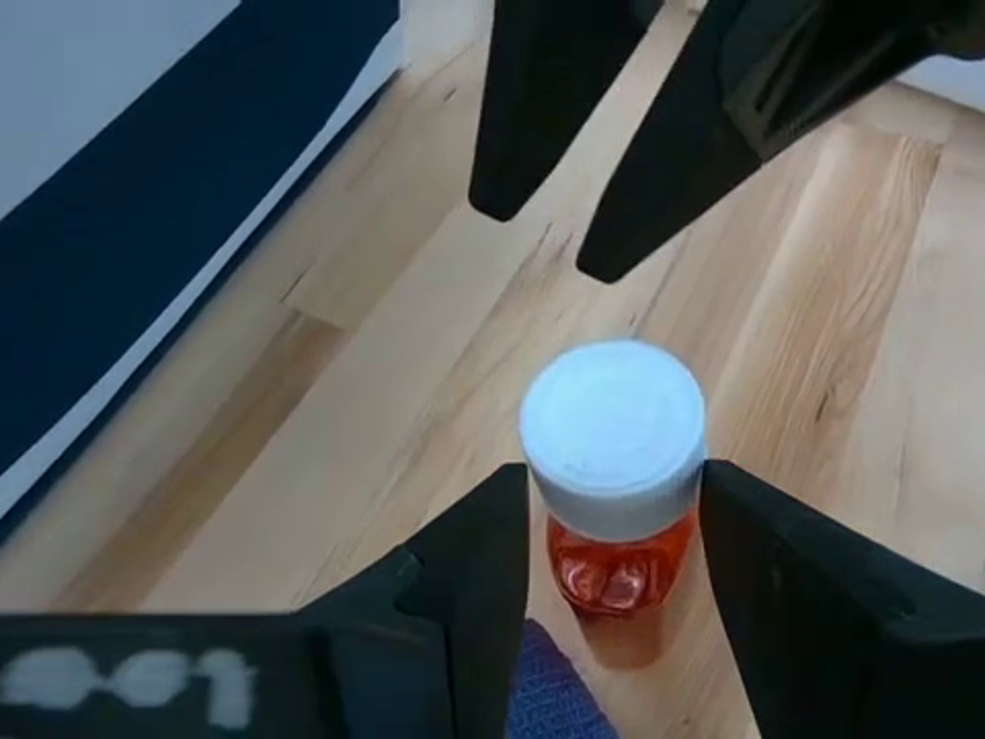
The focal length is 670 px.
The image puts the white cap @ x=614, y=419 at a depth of ten centimetres.
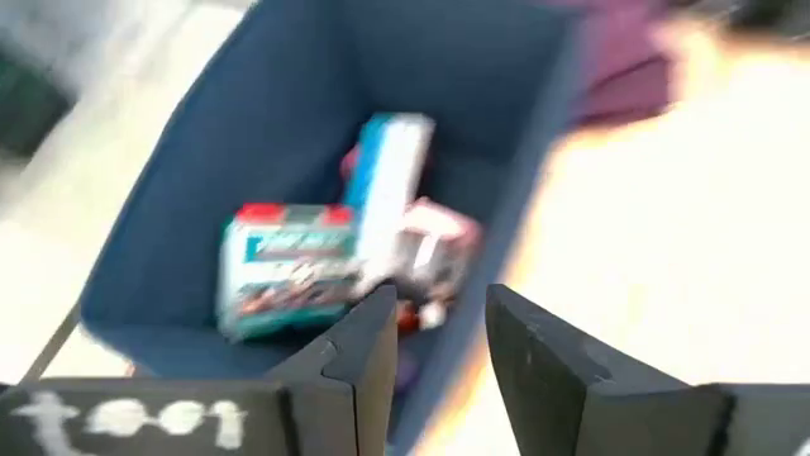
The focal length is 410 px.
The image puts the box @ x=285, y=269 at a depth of forty-one centimetres.
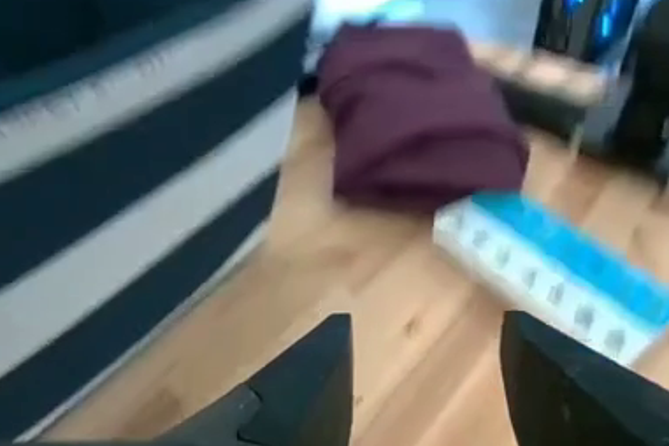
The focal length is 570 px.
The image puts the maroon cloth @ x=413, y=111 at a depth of fifty-two centimetres.
